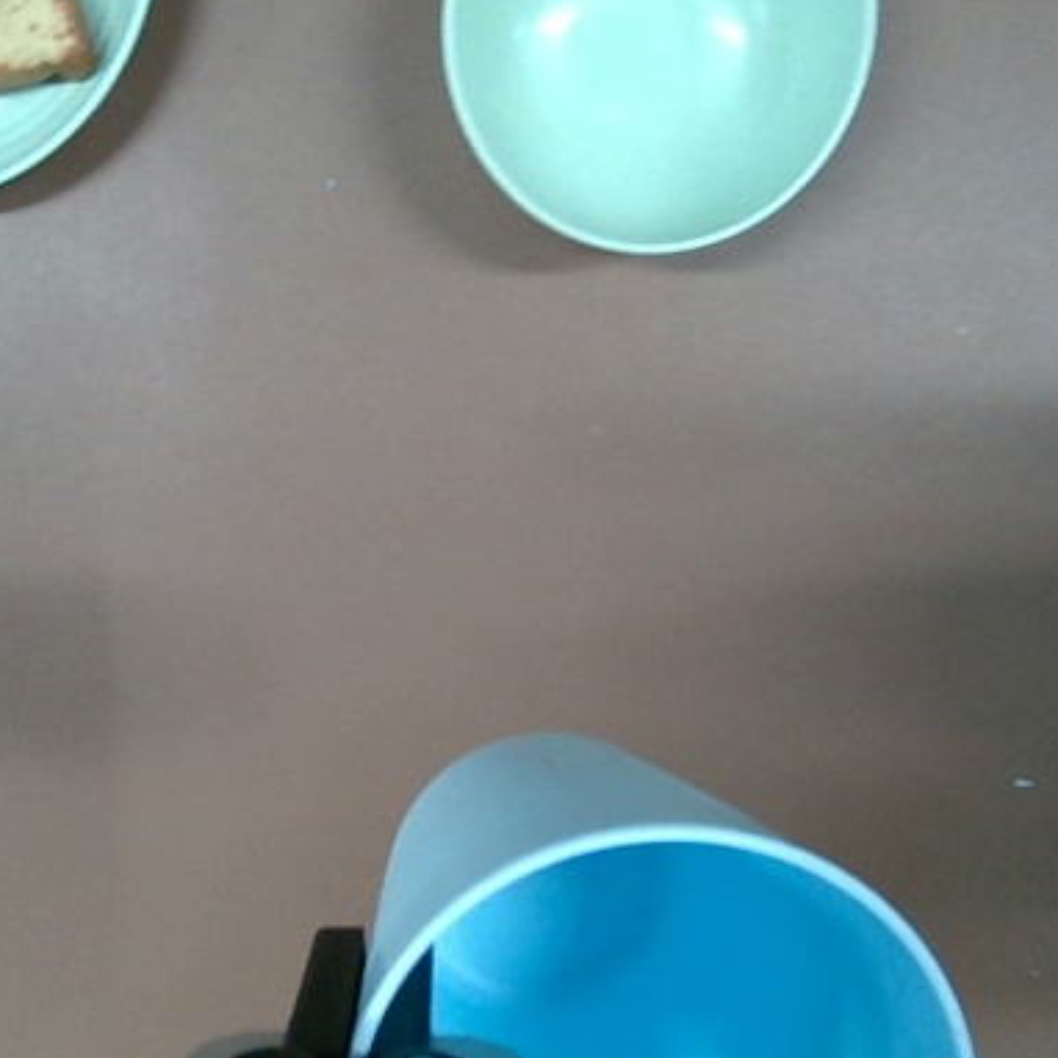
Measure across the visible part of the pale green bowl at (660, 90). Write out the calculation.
True size ≈ 12.9 cm
Edge pixels: (452, 101), (859, 101)
Size in the image = 859 - 452 = 407 px
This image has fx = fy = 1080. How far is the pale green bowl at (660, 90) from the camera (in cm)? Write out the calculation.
Depth = focal length * true size / size in the image = 1080 * 12.9 / 407 = 34.2 cm
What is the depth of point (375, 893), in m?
0.474
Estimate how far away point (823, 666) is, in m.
0.446
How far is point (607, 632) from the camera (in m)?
0.442
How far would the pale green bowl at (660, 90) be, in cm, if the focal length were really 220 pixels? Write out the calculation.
Depth = focal length * true size / size in the image = 220 * 12.9 / 407 = 7.0 cm
